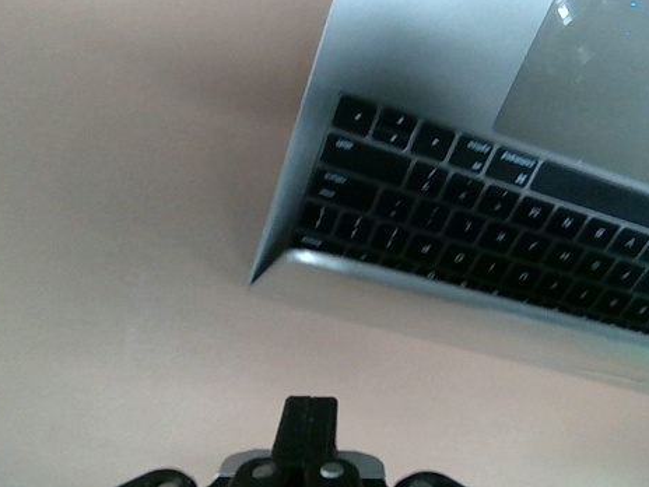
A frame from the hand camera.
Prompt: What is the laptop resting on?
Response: A plain, pale beige surface

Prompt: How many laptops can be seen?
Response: There is one laptop.

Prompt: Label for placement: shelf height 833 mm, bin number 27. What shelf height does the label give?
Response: 833 mm

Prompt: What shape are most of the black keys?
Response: Square with rounded corners

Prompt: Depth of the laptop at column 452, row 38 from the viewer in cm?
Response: 22.0 cm

